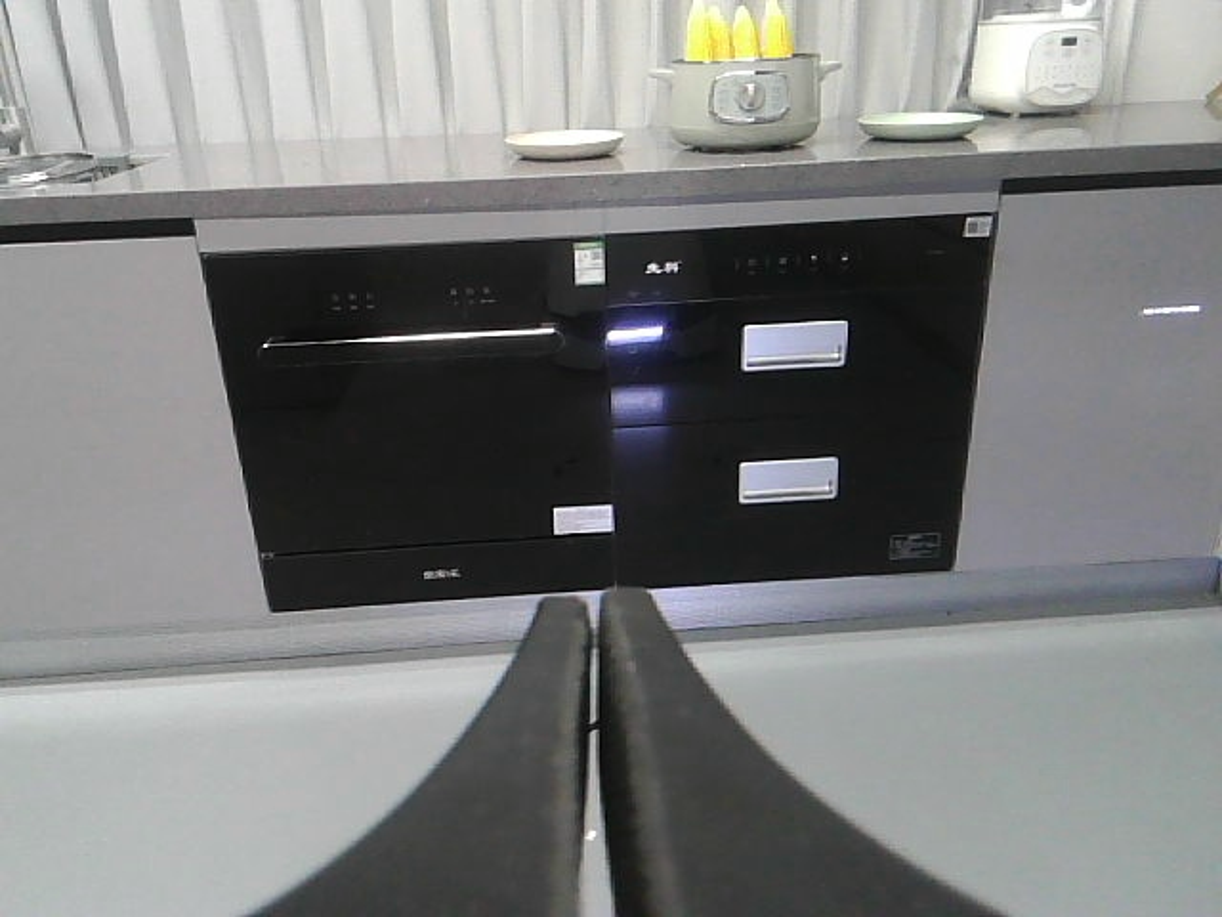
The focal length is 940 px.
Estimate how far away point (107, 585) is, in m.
1.546
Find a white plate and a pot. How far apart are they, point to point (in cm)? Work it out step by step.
White plate: at (545, 144), depth ≈ 145.2 cm
Pot: at (728, 104), depth ≈ 142.1 cm
Gap in the image plane ≈ 28.1 cm
Depth gap = 145.2 − 142.1 = 3.1 cm
Distance = √(gap in the image plane² + depth gap²) = √(28.1² + 3.1²) = 28.3 cm
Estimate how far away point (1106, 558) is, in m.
1.657
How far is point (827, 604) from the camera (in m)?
1.672
